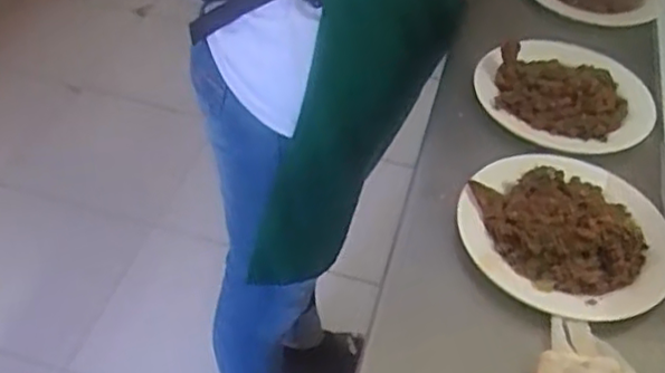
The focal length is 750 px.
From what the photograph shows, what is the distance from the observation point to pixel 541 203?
1.766 feet

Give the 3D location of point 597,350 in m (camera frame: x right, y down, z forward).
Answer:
(0.165, 0.102, 0.473)

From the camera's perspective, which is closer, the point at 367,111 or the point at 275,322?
the point at 367,111

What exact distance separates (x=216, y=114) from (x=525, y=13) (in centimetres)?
34.0

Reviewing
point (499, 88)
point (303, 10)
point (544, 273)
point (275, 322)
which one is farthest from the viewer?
point (275, 322)

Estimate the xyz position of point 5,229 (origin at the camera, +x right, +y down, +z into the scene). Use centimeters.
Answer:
(-73.1, 9.6, 167.6)

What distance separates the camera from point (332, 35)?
0.773 m

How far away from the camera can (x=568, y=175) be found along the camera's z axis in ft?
1.867

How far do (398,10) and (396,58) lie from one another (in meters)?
0.061

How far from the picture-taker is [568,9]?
77.4cm

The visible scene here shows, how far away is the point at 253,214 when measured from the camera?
90.4 cm

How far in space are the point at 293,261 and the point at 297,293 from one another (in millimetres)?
70

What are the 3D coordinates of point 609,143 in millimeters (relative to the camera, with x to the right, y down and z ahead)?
(222, -35, 606)

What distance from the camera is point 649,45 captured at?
0.744 m

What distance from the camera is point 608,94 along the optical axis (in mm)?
634

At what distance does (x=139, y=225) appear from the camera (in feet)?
5.931

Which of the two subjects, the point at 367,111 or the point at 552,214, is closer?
the point at 552,214

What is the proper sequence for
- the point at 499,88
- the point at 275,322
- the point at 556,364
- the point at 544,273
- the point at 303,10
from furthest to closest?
the point at 275,322 > the point at 303,10 > the point at 499,88 > the point at 544,273 > the point at 556,364

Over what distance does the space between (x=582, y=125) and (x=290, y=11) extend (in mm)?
292

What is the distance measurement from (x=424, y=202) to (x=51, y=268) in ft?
4.245

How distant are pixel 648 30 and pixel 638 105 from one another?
0.158m

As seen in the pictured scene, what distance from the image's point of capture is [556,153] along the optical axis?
59.0cm
